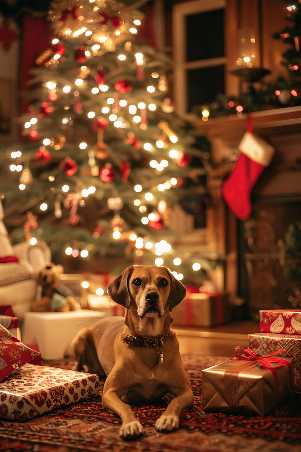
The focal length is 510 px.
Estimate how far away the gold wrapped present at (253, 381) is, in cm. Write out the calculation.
Edge pixels: (201, 381), (294, 381)
Real span ≈ 37.3 cm
Span in pixels = 294 − 201 = 93 px
Distance = focal length × real span / span in pixels = 510 × 37.3 / 93 = 204.5 cm
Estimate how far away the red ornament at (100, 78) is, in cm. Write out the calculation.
Edge pixels: (98, 70), (100, 84)
Real span ≈ 12.3 cm
Span in pixels = √((100 − 98)² + (84 − 70)²) = 14 px
Distance = focal length × real span / span in pixels = 510 × 12.3 / 14 = 448.1 cm
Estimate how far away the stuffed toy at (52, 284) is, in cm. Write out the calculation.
Edge pixels: (53, 263), (53, 311)
Real span ≈ 32.5 cm
Span in pixels = 311 − 263 = 48 px
Distance = focal length × real span / span in pixels = 510 × 32.5 / 48 = 345.3 cm
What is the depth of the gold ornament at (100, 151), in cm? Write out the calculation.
Edge pixels: (101, 141), (101, 159)
Real span ≈ 15.7 cm
Span in pixels = 159 − 141 = 18 px
Distance = focal length × real span / span in pixels = 510 × 15.7 / 18 = 444.8 cm
